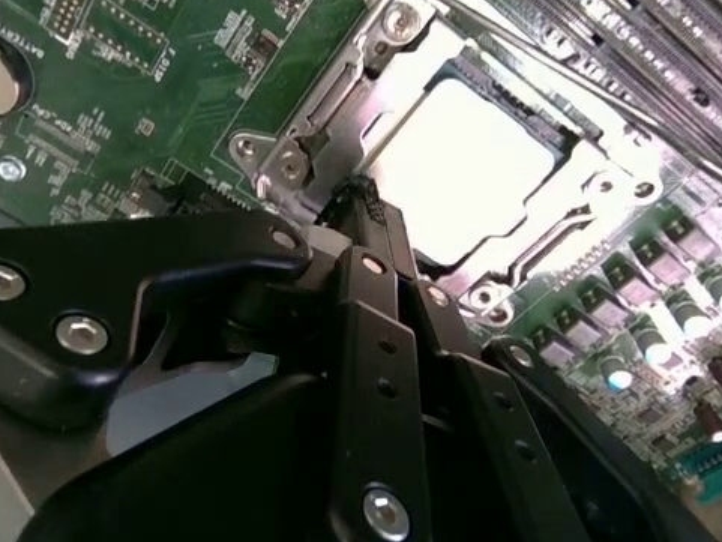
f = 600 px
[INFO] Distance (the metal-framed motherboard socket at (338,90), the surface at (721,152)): 0.102 metres
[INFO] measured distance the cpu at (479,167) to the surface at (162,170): 0.088 metres
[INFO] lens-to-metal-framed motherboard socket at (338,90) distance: 0.148 metres
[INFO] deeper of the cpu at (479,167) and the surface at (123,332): the cpu at (479,167)
